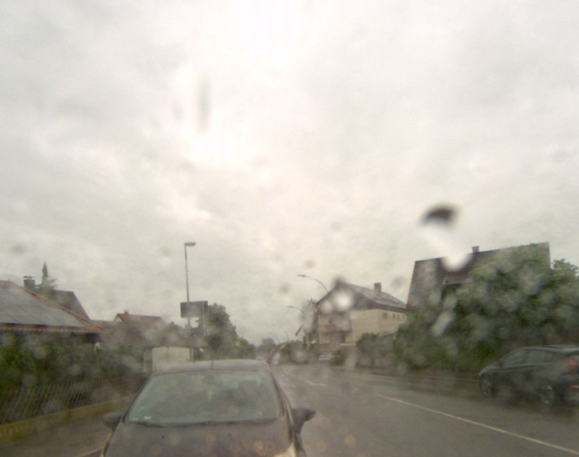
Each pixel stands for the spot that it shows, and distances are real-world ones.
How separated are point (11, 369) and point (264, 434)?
7.05 meters

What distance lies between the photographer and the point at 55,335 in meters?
17.7

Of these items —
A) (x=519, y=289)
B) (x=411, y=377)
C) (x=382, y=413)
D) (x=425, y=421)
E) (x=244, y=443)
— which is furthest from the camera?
(x=411, y=377)

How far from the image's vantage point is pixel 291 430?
155 inches

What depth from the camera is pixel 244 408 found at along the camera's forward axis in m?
4.77

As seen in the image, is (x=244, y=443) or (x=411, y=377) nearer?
(x=244, y=443)

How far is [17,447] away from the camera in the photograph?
310 inches

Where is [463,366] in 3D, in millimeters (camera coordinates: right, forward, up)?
(8496, 23493, -6731)

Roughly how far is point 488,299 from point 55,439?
1836cm

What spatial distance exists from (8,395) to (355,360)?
45.1m

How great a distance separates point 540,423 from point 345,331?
60.5 metres

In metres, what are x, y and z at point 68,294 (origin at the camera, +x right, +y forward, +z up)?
(-24.41, 53.31, -7.29)

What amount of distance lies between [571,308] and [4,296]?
915 inches

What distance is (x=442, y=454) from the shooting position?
7020mm

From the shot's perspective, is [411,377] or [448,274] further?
[448,274]

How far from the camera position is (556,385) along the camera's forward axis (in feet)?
36.5

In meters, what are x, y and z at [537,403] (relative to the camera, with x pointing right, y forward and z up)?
(6.17, 11.83, -4.31)

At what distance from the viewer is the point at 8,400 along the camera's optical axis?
27.3 feet

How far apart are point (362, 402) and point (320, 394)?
133 inches

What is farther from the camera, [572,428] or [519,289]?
[519,289]

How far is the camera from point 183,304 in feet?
91.4

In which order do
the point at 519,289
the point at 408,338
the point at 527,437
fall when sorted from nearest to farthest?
the point at 527,437 < the point at 519,289 < the point at 408,338

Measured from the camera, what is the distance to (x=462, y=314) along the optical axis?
23.1m
